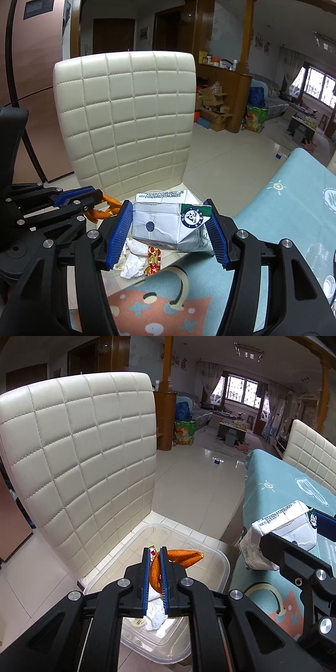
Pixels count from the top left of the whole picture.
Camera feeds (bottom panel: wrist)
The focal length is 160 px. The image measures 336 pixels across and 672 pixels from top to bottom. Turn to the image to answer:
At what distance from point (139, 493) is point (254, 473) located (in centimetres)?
34.5

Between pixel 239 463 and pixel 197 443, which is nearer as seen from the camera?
pixel 239 463

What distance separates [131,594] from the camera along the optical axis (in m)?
0.070

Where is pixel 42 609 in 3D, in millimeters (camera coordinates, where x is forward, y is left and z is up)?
(544, 709, -605)

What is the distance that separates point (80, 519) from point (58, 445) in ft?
0.540

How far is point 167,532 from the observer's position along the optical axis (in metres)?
0.371

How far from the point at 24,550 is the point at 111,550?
964 mm

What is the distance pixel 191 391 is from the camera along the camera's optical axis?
424.5 cm

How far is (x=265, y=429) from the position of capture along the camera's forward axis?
406.9 centimetres

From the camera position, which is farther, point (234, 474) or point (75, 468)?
point (234, 474)

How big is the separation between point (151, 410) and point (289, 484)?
1.372 ft

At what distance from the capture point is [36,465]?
17.7 centimetres

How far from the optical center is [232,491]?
5.319ft

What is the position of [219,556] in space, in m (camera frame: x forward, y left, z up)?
(0.319, -0.115, -0.113)

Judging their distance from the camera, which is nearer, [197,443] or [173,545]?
[173,545]

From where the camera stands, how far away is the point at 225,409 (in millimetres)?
4661

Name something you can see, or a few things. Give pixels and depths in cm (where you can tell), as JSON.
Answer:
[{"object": "clear plastic bin", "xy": [224, 566]}, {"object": "carton", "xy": [284, 532], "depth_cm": 8.4}]

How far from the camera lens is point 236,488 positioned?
1684 mm
